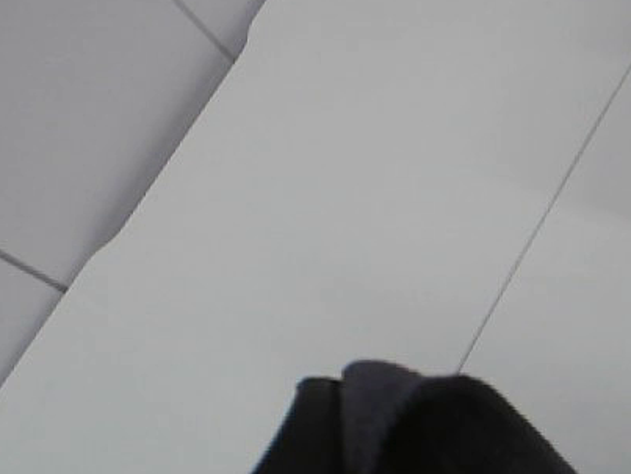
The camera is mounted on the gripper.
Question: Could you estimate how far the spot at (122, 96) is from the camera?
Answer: Maybe 1064 millimetres.

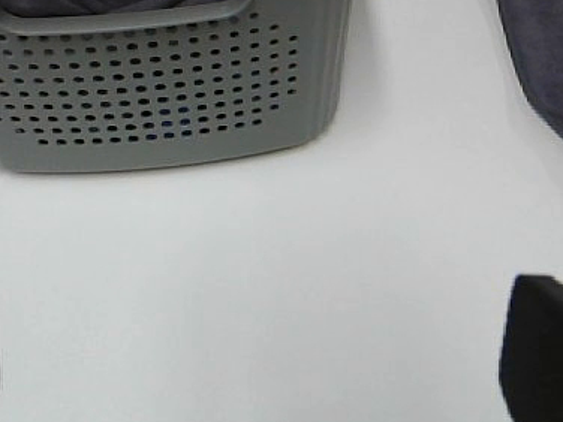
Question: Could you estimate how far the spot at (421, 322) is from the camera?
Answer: Maybe 394 millimetres.

